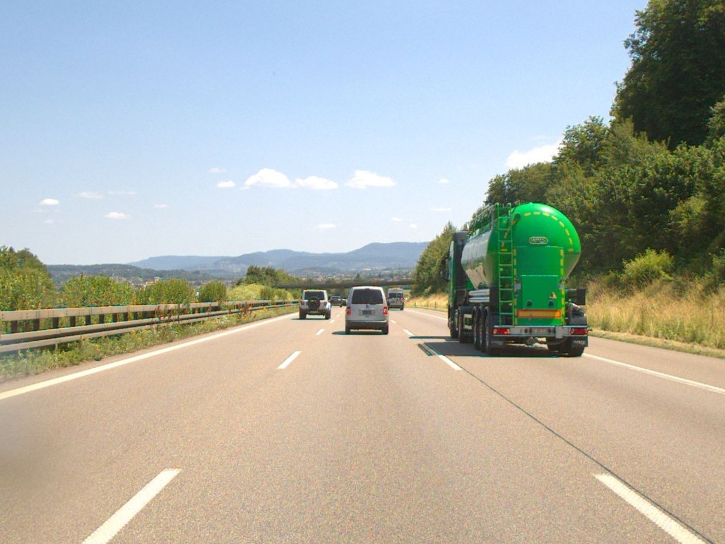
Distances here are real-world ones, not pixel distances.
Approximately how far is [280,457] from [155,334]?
2034cm

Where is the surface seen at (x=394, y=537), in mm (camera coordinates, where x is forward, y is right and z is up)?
(6111, 206, -1601)

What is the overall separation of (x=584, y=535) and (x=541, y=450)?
338 centimetres

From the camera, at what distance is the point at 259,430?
1072 centimetres

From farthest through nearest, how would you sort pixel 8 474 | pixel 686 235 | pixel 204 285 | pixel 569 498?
pixel 686 235 → pixel 204 285 → pixel 8 474 → pixel 569 498

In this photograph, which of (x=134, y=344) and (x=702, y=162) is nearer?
(x=134, y=344)

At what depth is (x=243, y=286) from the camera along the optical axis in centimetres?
6861

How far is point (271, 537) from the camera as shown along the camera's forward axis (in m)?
6.02

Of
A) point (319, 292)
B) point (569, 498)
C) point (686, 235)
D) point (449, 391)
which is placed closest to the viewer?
point (569, 498)

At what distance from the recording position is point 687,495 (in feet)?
24.5

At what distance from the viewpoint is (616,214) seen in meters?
59.5

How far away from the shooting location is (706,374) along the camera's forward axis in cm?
1871

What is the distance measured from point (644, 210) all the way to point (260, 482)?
51.3m

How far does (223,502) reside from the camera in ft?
23.3

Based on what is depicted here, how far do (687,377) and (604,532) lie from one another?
12575 mm

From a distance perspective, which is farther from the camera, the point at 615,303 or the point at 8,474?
the point at 615,303

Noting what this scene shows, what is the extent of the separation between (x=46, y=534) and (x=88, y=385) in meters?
10.1

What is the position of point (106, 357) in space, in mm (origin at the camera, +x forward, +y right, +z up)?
(22415, -5936, -1897)

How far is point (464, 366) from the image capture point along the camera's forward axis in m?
20.5

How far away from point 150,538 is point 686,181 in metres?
50.5

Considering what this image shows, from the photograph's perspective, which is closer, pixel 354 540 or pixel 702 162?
pixel 354 540

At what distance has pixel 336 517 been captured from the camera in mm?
6635

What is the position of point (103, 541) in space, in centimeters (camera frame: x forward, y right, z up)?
(595, -160, -158)
